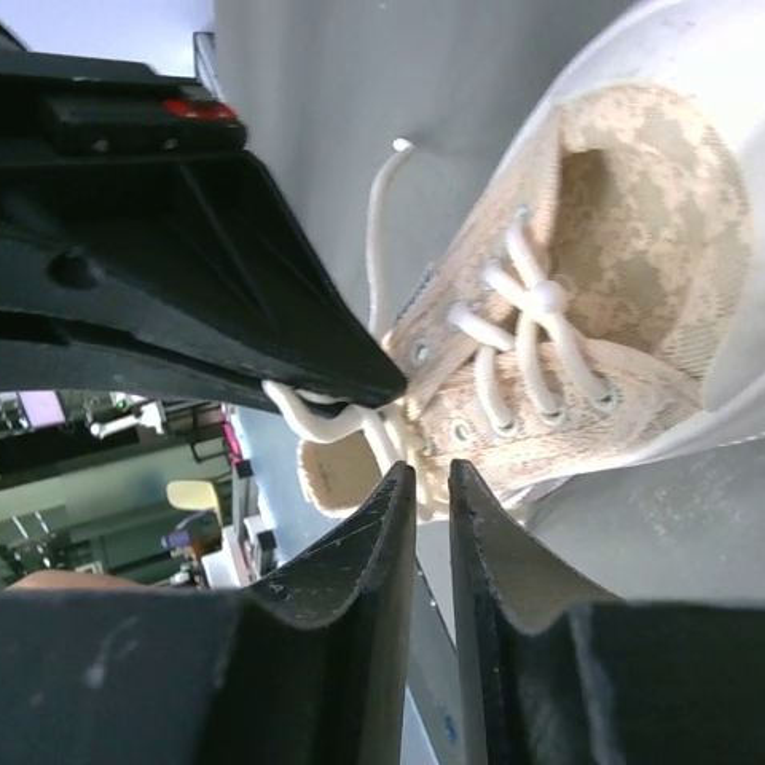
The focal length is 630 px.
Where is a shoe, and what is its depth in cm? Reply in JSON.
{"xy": [705, 255], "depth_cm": 11.6}
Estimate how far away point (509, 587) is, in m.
0.08
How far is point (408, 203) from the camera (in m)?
0.32
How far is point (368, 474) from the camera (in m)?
0.27
